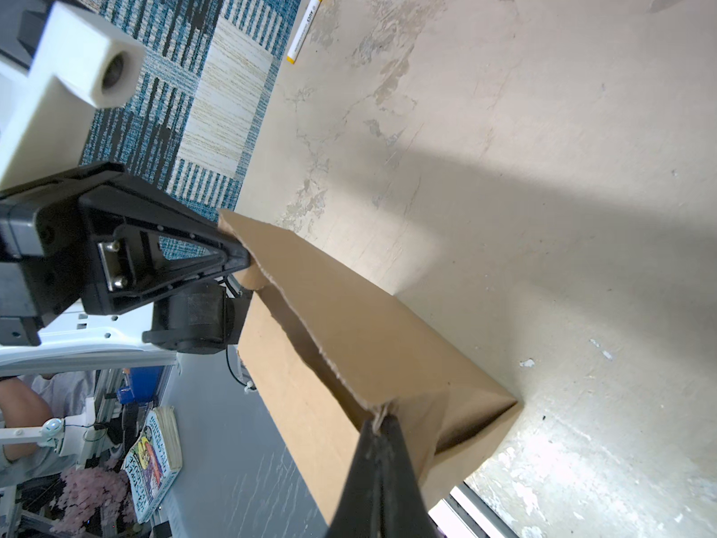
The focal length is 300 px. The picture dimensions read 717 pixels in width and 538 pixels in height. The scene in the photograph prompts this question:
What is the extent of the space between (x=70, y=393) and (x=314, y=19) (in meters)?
1.506

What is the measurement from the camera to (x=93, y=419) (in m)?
1.065

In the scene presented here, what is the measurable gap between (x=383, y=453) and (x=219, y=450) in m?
0.568

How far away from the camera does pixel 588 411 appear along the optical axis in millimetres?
197

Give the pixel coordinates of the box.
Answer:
(349, 344)

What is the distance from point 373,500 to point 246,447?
0.494m

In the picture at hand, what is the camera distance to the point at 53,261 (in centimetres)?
15.8

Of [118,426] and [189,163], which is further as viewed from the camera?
[118,426]

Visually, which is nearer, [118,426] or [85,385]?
[118,426]

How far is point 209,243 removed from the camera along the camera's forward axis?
0.186m

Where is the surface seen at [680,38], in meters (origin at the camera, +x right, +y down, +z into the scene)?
(0.217, -0.145, 0.186)

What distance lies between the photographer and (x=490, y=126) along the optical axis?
274 millimetres

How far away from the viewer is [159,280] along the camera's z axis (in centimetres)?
19.1

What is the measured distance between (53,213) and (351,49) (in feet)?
1.386

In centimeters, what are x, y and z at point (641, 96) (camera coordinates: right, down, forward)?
(19.9, -11.4, 19.7)

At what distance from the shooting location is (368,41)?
41.3 centimetres

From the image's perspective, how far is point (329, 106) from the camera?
45.7 centimetres

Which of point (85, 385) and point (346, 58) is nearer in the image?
point (346, 58)
